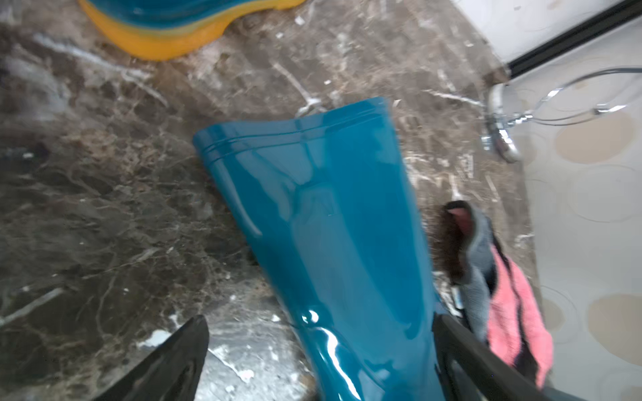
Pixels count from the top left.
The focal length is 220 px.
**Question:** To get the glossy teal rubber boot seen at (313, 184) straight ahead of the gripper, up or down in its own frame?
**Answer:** up

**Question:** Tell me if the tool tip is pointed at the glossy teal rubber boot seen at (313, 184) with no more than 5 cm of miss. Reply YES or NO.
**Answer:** YES

